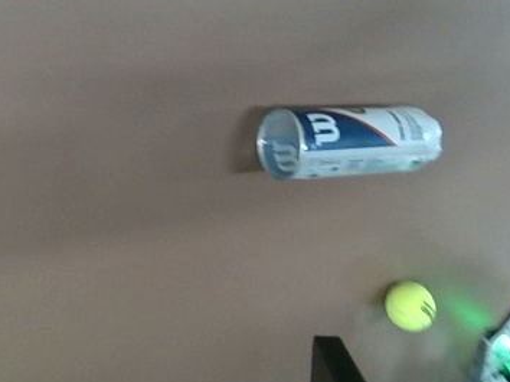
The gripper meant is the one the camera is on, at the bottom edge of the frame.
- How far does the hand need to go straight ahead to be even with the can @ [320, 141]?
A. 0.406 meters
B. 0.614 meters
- A. 0.406 meters
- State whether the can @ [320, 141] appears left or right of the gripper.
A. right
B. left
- A. right
